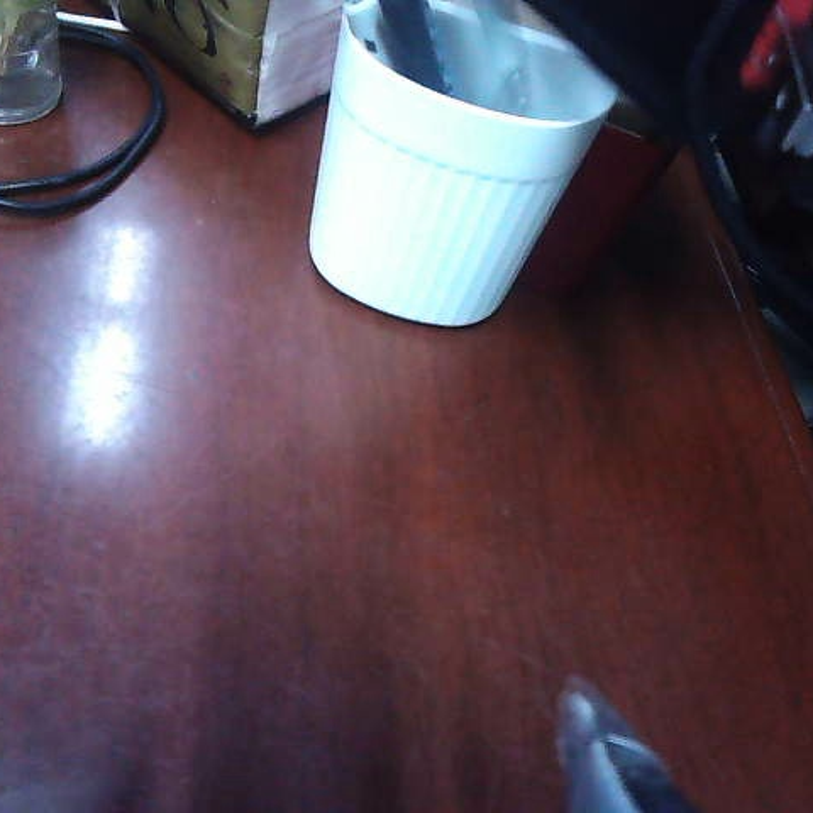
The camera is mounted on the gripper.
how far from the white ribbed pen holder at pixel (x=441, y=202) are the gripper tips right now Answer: about 193 millimetres
